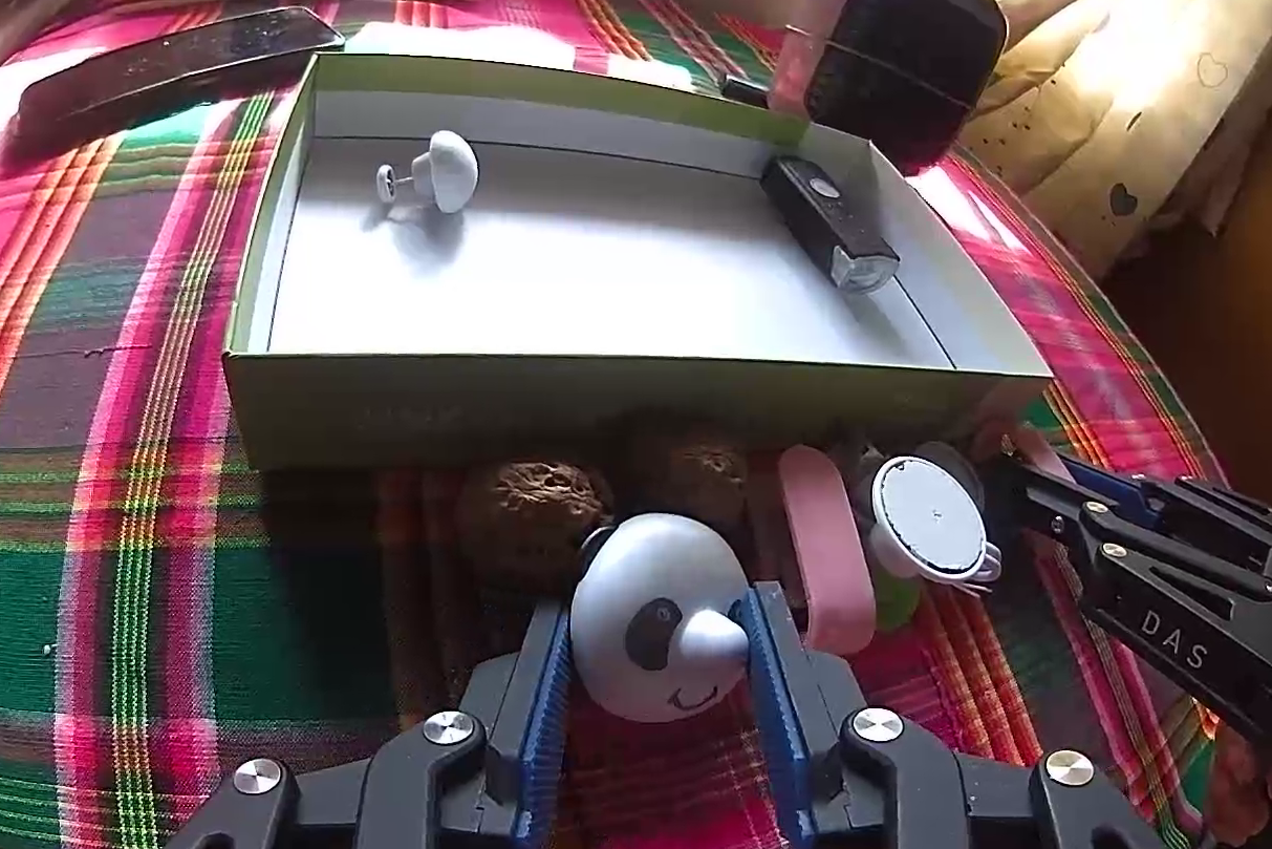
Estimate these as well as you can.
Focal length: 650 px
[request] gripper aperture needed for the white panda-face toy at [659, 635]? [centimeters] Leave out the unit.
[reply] 2.9
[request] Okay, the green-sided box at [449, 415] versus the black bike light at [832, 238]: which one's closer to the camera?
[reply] green-sided box
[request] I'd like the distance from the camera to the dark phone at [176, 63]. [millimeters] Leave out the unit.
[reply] 187
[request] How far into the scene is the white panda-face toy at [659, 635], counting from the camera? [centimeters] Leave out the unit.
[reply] 11.0
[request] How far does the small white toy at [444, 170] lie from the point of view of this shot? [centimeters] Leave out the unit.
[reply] 17.5
